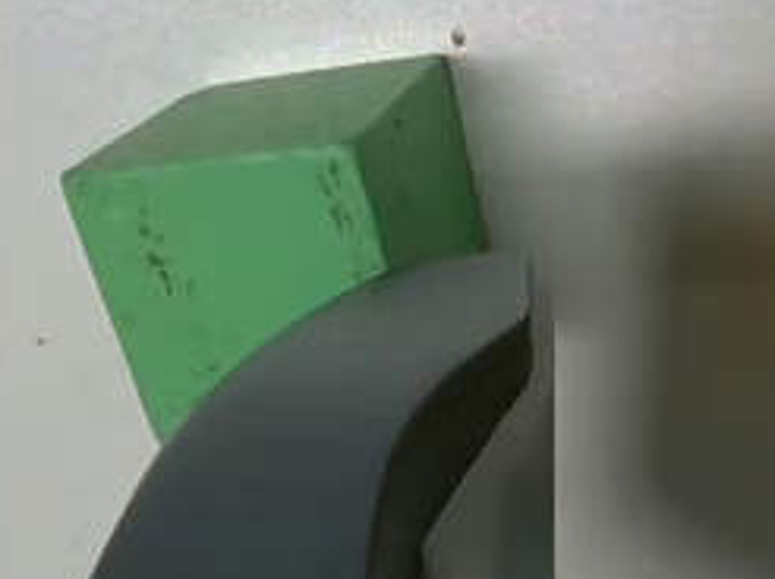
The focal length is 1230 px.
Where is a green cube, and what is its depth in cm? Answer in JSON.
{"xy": [259, 199], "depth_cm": 14.1}
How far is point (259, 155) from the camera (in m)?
0.138
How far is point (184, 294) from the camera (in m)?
0.150
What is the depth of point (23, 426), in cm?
21.9
